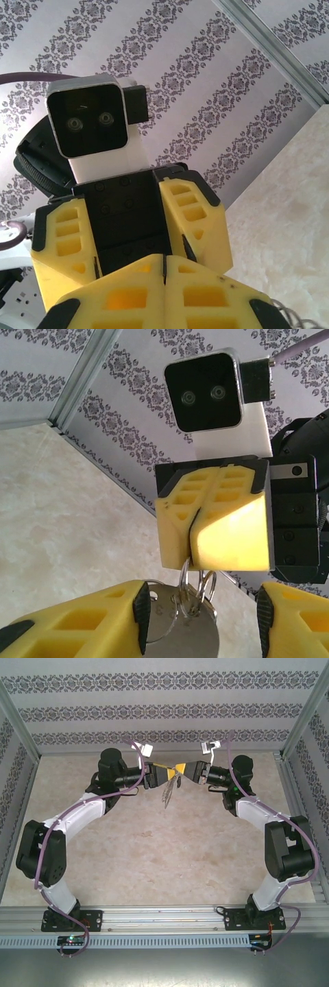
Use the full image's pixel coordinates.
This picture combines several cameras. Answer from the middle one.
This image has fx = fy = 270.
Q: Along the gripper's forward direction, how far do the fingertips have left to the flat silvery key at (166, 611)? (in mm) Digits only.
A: 11
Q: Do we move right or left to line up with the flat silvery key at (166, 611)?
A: left
